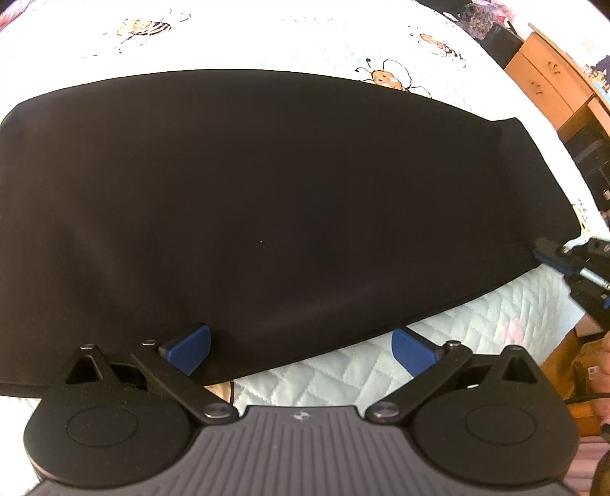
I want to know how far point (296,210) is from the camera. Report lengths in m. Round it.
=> Roughly 0.17 meters from the viewpoint.
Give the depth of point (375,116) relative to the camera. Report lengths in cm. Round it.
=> Close to 23 centimeters.
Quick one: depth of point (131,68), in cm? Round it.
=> Point (131,68) sits about 23 centimeters away.
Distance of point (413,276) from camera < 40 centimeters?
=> Yes.
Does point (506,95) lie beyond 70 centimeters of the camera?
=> No.
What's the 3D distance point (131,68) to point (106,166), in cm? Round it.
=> Just about 19 centimeters.
